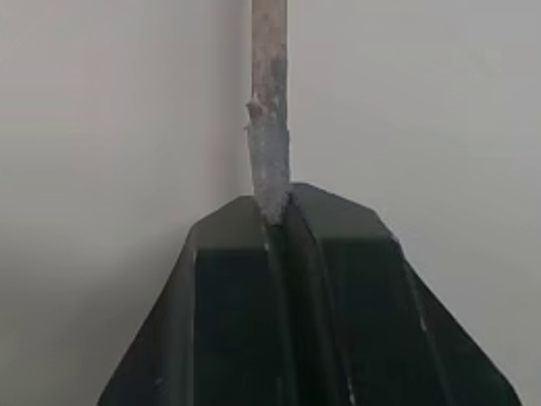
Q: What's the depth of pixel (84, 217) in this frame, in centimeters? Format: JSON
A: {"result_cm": 10.5}
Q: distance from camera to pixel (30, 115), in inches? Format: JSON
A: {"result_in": 4.2}
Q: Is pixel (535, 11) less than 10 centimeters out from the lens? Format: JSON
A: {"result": false}
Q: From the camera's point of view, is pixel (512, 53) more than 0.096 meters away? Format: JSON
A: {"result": true}
